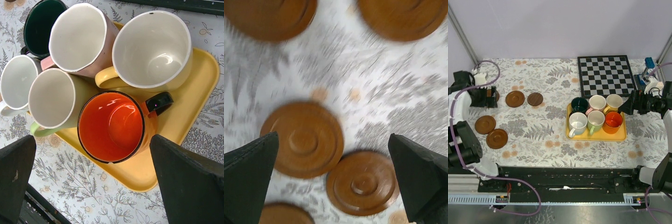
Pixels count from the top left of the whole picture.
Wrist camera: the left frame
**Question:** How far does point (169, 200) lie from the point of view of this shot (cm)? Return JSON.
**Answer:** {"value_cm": 11.6}

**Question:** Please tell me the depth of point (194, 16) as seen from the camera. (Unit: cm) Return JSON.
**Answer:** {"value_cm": 29.6}

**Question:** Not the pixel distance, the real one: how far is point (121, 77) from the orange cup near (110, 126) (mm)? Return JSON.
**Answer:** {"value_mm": 113}

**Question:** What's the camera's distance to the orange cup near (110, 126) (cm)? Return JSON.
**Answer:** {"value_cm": 31.5}

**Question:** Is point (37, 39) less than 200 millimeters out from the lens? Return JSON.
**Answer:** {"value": false}

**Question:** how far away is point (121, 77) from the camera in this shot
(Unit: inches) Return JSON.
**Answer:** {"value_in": 8.6}

